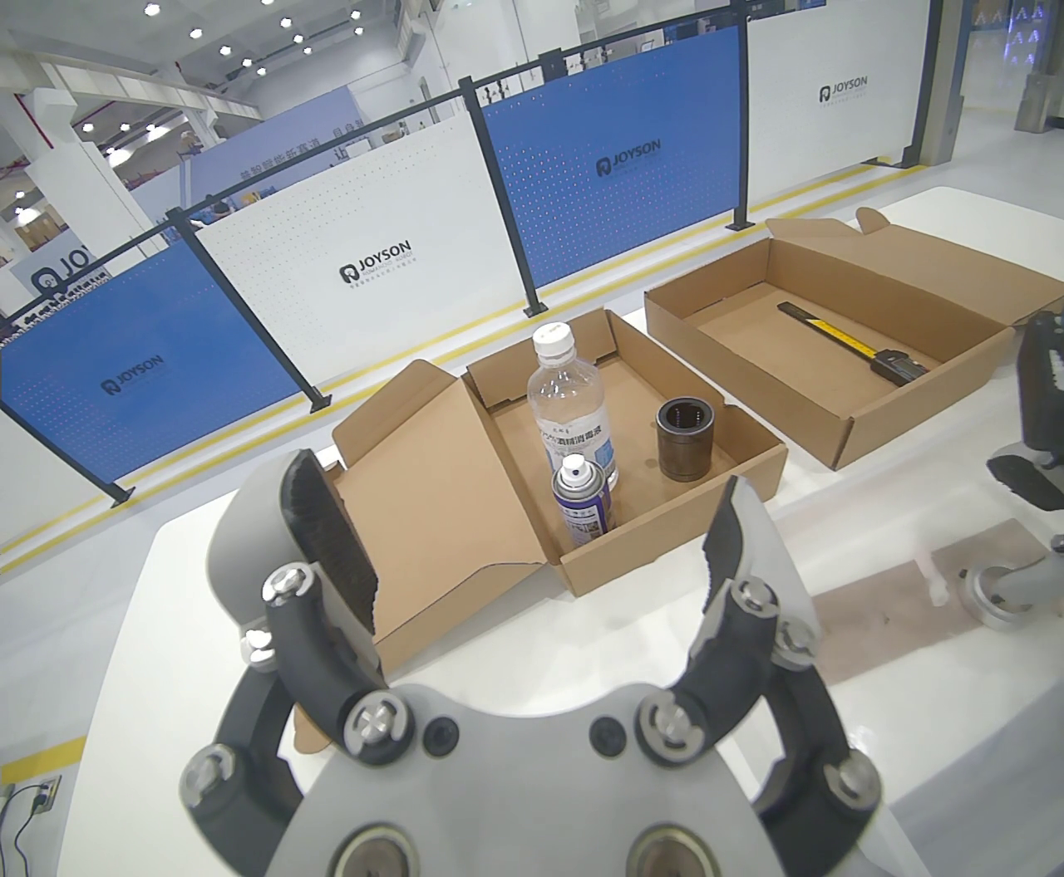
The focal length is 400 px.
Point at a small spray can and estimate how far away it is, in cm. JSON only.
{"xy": [582, 488], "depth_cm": 30.3}
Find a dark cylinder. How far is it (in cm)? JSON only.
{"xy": [685, 421], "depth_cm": 37.7}
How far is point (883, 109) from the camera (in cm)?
218.8
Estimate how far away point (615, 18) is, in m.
2.213
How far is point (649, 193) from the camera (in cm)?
225.9
